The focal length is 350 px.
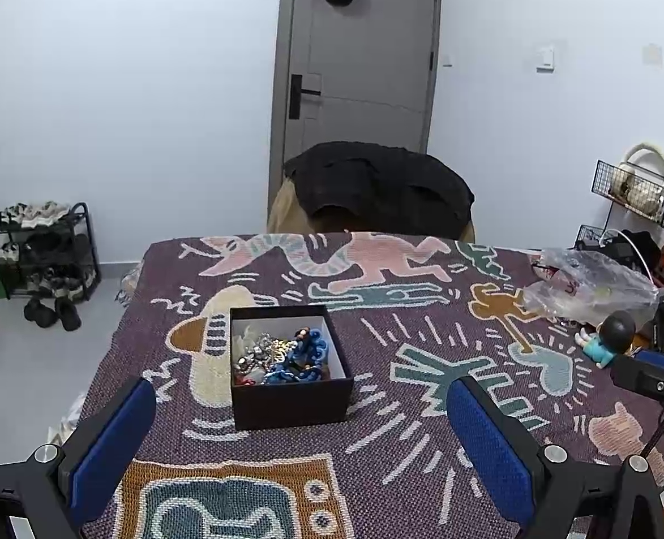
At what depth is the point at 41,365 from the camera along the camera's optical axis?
1.081 meters

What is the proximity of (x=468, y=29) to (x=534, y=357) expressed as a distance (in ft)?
5.399

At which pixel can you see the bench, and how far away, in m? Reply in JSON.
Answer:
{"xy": [410, 449], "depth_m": 0.285}

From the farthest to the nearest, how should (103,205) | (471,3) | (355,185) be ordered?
(103,205) → (471,3) → (355,185)

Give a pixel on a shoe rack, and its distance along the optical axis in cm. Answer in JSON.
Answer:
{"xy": [42, 249], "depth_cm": 136.3}

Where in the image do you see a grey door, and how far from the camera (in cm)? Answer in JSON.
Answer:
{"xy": [356, 48], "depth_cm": 153.6}

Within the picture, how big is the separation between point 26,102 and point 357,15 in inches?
71.58

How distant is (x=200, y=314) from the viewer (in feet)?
1.400

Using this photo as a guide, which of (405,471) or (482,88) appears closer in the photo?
(405,471)

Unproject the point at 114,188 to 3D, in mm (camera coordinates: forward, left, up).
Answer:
(1544, 1137, 438)

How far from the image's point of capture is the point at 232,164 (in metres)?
1.681

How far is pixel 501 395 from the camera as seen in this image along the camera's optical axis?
35.4cm

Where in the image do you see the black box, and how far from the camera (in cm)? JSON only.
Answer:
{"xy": [296, 401], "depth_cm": 27.9}

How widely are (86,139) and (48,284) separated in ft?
2.633

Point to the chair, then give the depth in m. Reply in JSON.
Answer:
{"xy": [381, 192], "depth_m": 0.836}

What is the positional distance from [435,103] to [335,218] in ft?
4.476

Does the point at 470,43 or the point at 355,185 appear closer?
the point at 355,185

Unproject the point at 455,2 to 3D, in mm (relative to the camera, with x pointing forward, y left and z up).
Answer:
(1352, -692, 1399)

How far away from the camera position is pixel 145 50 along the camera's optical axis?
1.270m

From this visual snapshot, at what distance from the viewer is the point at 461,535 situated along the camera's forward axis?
205 mm

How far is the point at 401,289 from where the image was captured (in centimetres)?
54.8

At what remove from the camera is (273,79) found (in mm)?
1525
